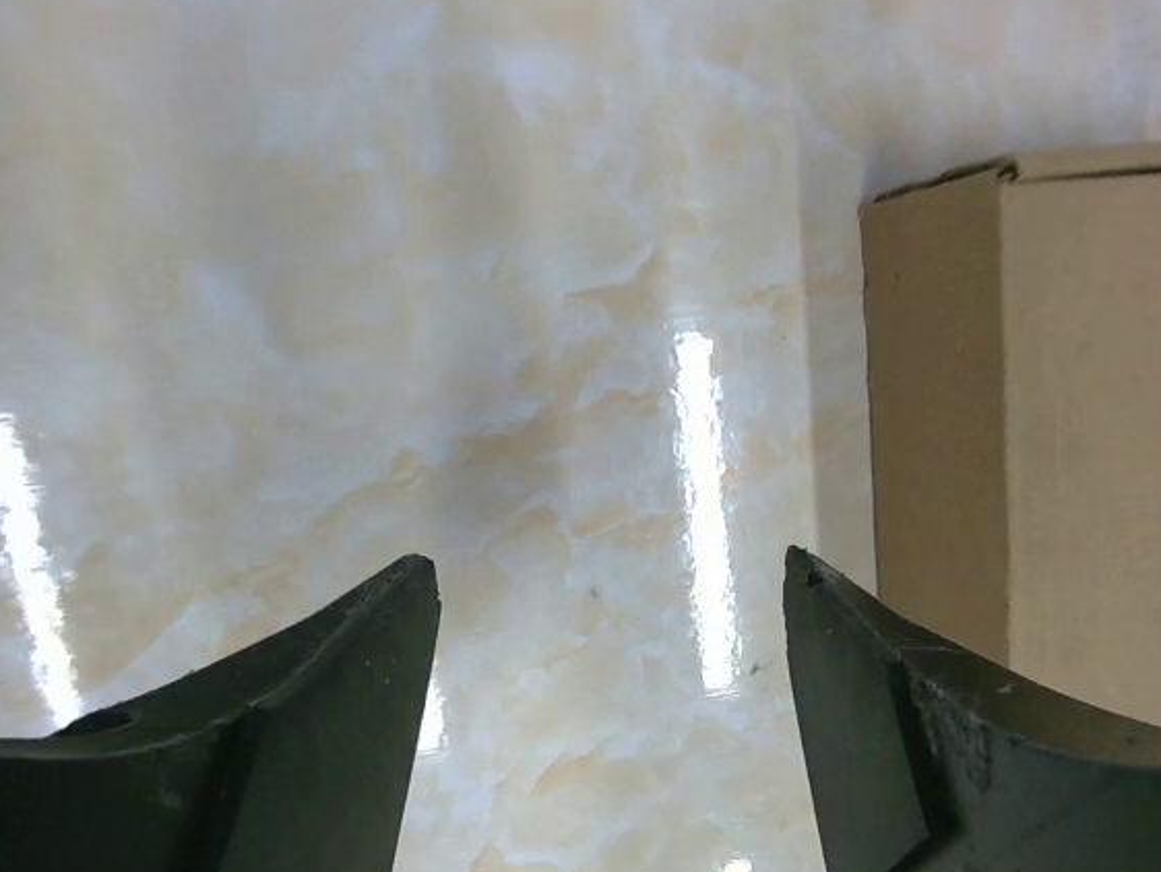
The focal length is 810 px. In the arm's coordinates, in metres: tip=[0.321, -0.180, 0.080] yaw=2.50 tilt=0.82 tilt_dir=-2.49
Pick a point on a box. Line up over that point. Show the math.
Box: pixel (1060, 294)
Spot straight below the gripper: (542, 525)
Gap right in the image ≈ 0.107 m
Gap up in the image ≈ 0.055 m
Image right, in the arm's axes = (cos(yaw), sin(yaw)) = (cos(2.50), sin(2.50)) = (-0.801, 0.598)
Image up, in the arm's axes = (-sin(yaw), cos(yaw)) = (-0.598, -0.801)
Move = gap right × image right + gap up × image up = 0.107 × (-0.801, 0.598) + 0.055 × (-0.598, -0.801) = (-0.119, 0.020) m
New position = tip + move = (0.321, -0.180) + (-0.119, 0.020) = (0.202, -0.160) m
Length of the move = √((-0.119)² + 0.020²) = 0.121 m
Already lined up (within 0.02 m)? 0.121 ≥ 0.02, so no
